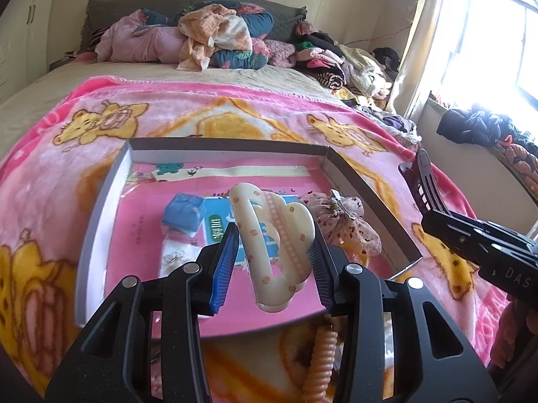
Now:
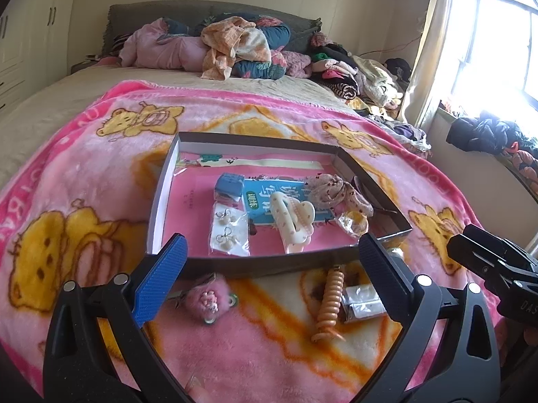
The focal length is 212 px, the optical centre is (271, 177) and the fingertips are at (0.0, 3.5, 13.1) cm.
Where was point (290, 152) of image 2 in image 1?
[267, 155]
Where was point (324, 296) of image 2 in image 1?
[312, 363]
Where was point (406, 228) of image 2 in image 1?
[416, 255]
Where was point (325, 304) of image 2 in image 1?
[313, 375]
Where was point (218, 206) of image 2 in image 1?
[169, 244]
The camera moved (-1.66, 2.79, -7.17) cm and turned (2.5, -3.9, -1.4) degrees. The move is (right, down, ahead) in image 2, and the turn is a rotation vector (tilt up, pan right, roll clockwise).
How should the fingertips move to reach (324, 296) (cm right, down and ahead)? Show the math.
Match in image 1: (312, 363)
Lens distortion: too large to triangulate
Depth by eye ≈ 16.6 cm
Right of the camera ≈ 4.9 cm
Down from the camera ≈ 10.8 cm
From the fingertips = (right, down, depth) - fingertips = (4.9, 10.8, 16.6) - (0.0, 3.5, 13.1) = (4.9, 7.3, 3.5) cm
Between the fingers? no
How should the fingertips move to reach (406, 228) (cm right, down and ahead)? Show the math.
Match in image 1: (416, 255)
Lens distortion: too large to triangulate
Depth by eye ≈ 23.6 cm
Right of the camera ≈ 18.3 cm
Down from the camera ≈ 6.8 cm
From the fingertips = (right, down, depth) - fingertips = (18.3, 6.8, 23.6) - (0.0, 3.5, 13.1) = (18.3, 3.3, 10.5) cm
Between the fingers? no
